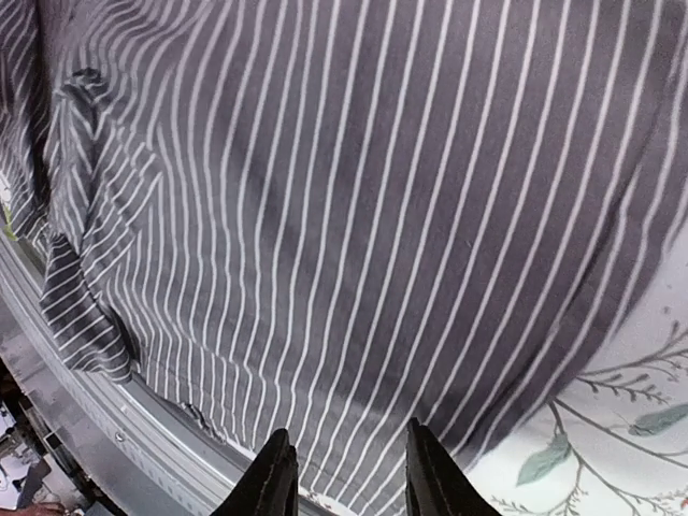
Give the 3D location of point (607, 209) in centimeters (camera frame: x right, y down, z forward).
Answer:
(5.8, -1.0, 6.6)

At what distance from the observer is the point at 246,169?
0.319 feet

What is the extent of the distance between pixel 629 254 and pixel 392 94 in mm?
66

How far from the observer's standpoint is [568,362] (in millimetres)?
81

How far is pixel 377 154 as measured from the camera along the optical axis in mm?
84

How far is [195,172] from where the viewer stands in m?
0.105

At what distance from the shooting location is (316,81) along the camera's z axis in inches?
3.27

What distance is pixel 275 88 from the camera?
0.087 m

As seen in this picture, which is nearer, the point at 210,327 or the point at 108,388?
the point at 210,327

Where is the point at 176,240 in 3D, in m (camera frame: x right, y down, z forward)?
(-0.061, -0.006, 0.123)

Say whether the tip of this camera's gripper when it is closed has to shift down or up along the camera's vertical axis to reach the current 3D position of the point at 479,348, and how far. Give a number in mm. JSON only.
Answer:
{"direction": "up", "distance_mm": 28}

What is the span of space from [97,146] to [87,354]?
0.100 m

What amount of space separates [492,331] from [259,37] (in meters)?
0.098

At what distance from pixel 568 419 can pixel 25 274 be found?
1.233ft

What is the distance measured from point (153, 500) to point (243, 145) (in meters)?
0.393

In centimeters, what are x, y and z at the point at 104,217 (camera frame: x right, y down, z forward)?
(-10.7, -1.7, 13.9)

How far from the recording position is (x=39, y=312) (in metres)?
0.248

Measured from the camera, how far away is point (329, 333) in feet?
0.356

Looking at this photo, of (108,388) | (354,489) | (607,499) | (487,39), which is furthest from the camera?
(108,388)

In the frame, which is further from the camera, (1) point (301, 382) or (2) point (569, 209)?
(1) point (301, 382)

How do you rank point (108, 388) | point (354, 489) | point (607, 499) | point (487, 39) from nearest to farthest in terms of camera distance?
point (487, 39)
point (607, 499)
point (354, 489)
point (108, 388)

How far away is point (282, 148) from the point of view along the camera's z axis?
93mm

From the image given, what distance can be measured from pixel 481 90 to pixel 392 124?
0.022 meters

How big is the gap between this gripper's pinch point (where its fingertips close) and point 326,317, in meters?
0.037

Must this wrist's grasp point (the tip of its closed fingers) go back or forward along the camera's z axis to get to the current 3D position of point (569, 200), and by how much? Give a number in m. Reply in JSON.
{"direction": "back", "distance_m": 0.023}

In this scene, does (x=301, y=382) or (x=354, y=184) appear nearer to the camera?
(x=354, y=184)

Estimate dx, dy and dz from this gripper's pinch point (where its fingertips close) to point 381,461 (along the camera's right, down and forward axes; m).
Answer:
(0.012, 0.023, 0.027)
